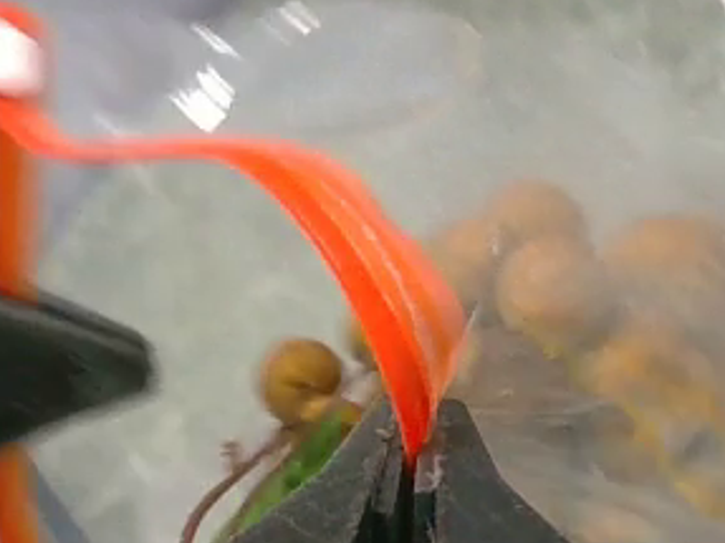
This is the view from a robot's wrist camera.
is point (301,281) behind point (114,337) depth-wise yes
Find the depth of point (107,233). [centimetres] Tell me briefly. Close to 66.9 cm.
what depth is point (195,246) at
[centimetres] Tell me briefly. Its depth is about 61.7 cm.
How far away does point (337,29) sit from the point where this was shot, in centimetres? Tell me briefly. The camera is 60.4 cm from point (337,29).
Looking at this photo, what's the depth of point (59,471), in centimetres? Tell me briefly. Estimated at 60.9 cm.
